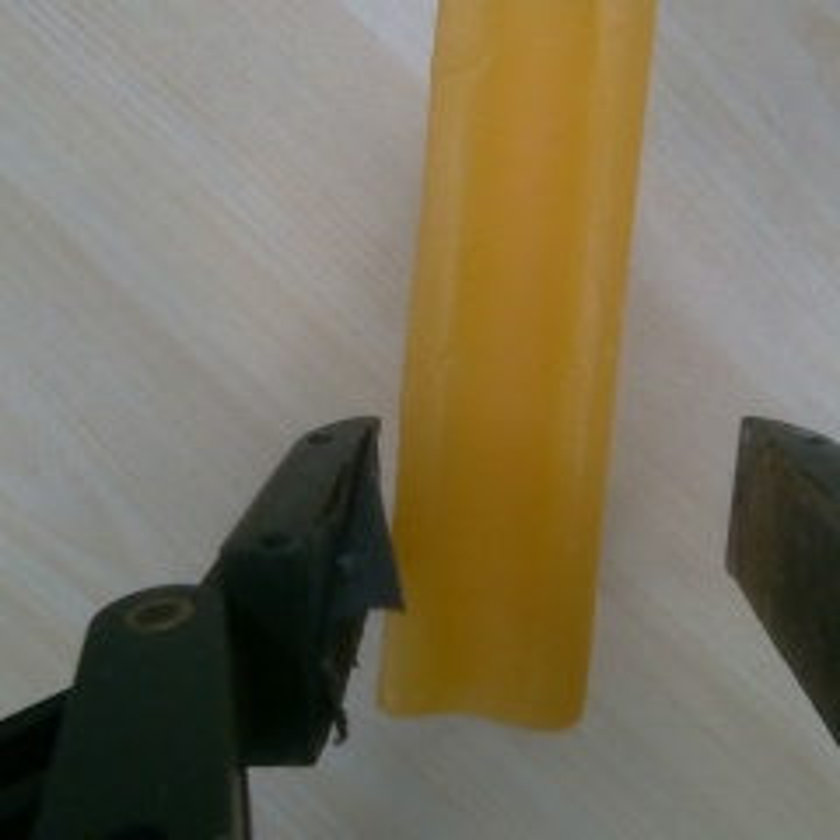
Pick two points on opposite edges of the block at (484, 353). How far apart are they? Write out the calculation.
Physical span ≈ 2.9 cm
Opposite edges: (406, 346), (618, 367)
Span in pixels = √((618 − 406)² + (367 − 346)²) = 213 px
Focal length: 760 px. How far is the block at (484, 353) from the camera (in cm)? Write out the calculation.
Depth = focal length × physical span / span in pixels = 760 × 2.9 / 213 = 10.3 cm
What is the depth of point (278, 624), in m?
0.07
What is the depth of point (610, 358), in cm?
10.5
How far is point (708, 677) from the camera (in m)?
0.17
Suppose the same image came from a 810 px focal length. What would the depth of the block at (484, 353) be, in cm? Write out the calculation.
Depth = focal length × physical span / span in pixels = 810 × 2.9 / 213 = 11.0 cm
